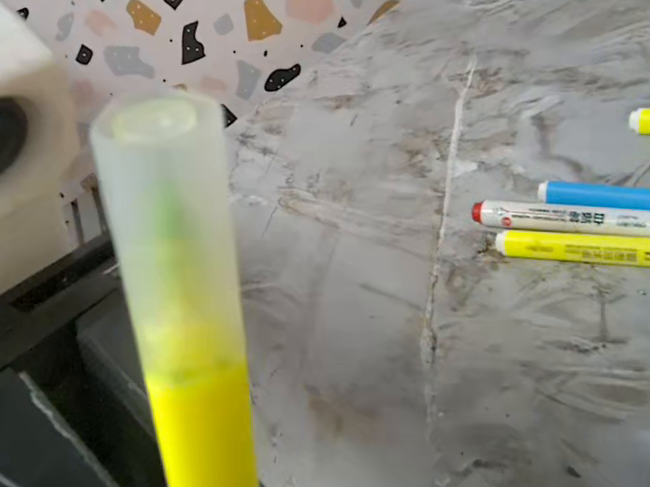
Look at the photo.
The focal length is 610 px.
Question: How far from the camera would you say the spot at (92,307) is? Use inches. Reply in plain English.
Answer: About 5.8 inches.

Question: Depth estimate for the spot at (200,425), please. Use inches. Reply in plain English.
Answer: Looks like 3.7 inches.

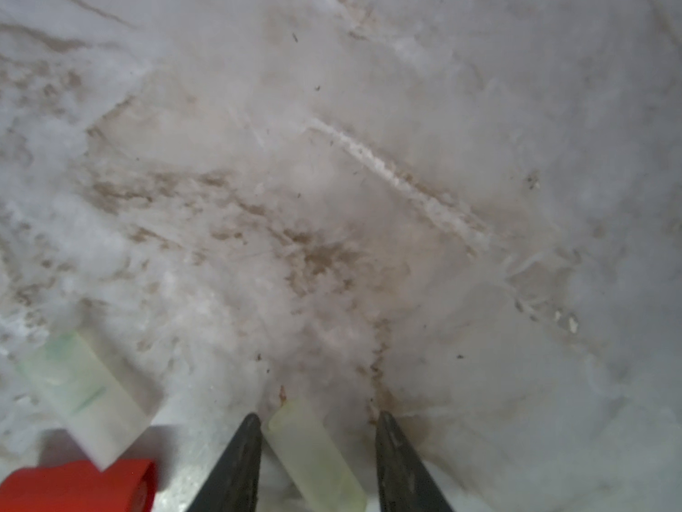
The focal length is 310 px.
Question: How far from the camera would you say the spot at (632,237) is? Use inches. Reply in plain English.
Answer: About 4.3 inches.

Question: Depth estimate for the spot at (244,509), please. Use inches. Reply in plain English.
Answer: Looks like 2.9 inches.

